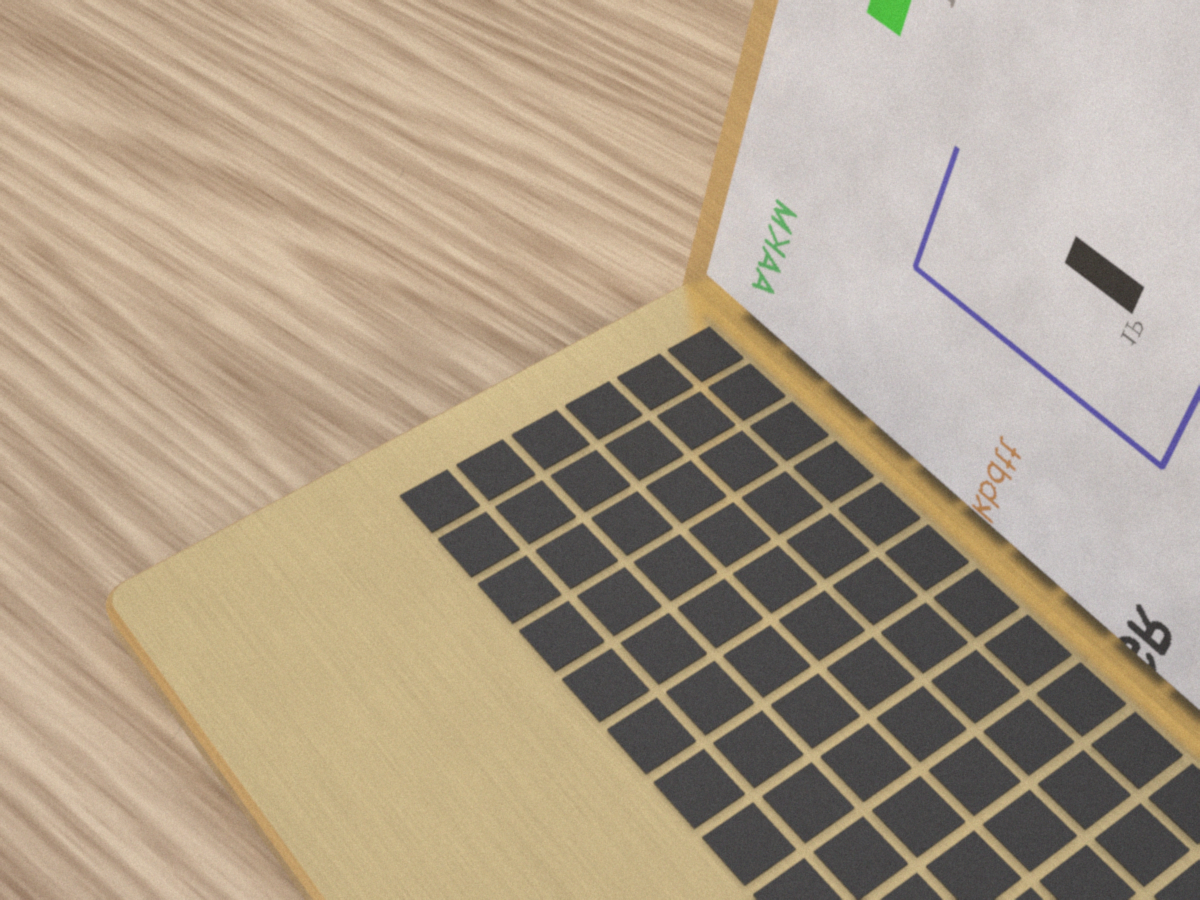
The distance from the camera to the surface at (815, 683) is 48.9 cm.
The distance between the camera and the surface at (442, 485) comes out to 53.0 cm.
Comparing the surface at (1079, 660) with the surface at (602, 65), the object at greater depth is the surface at (602, 65).
